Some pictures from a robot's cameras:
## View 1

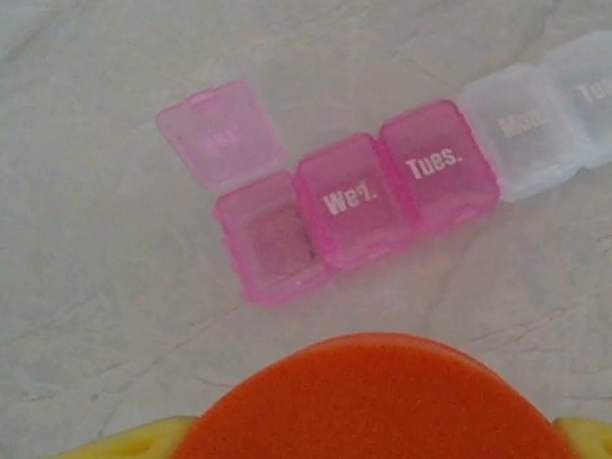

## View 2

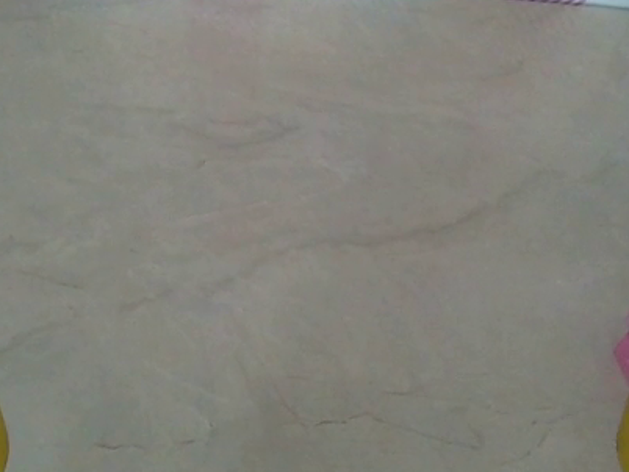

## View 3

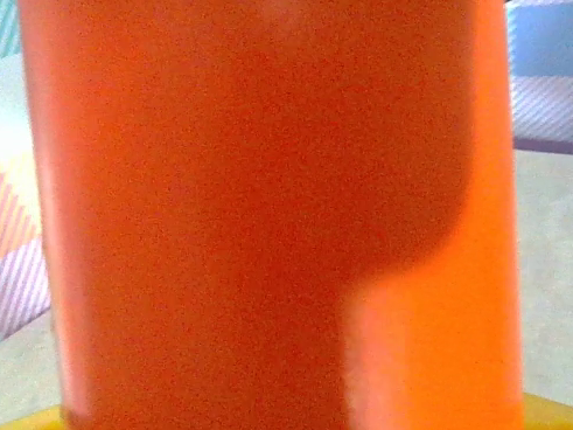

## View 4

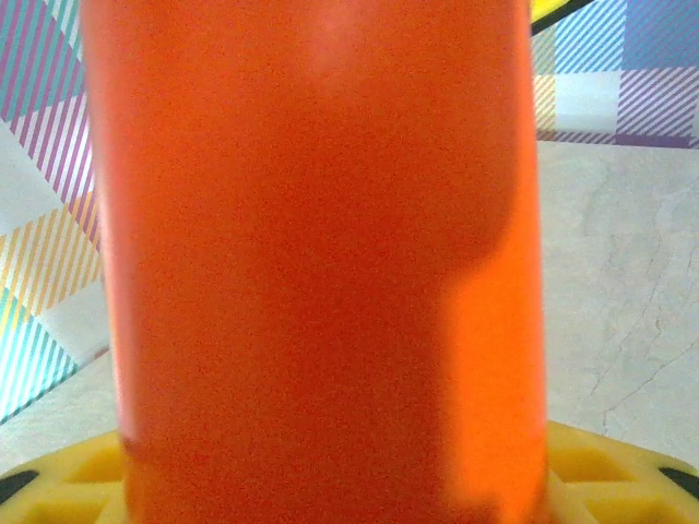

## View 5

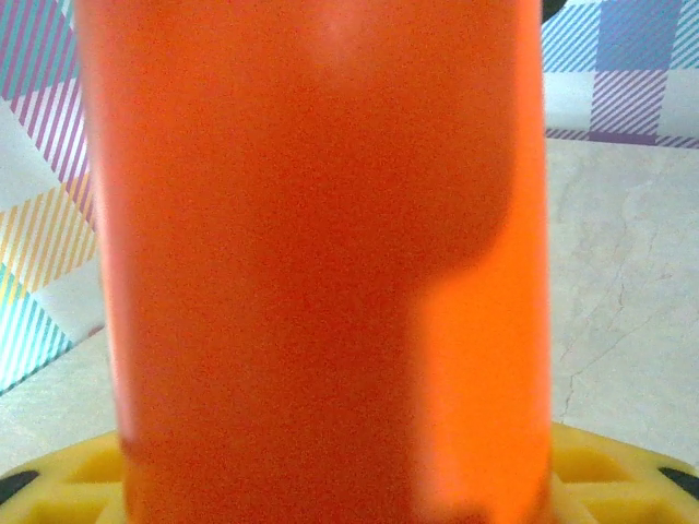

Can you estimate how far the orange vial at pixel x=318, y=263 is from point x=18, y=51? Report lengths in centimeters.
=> around 51.3 centimetres
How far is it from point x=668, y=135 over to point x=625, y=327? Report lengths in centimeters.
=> around 40.7 centimetres
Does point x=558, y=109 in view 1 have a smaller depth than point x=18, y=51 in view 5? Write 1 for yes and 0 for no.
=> 1
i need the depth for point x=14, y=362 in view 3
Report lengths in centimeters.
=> around 45.7 centimetres
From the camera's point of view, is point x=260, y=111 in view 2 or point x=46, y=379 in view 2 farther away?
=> point x=260, y=111 in view 2
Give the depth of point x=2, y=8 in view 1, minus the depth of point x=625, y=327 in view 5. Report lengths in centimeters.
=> -6.3 centimetres
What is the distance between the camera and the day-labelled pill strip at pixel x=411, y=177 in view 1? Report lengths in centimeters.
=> around 19.2 centimetres
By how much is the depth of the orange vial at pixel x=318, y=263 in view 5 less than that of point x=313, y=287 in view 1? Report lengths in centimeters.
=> 15.8 centimetres
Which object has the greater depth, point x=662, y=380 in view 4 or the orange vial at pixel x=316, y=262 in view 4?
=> point x=662, y=380 in view 4
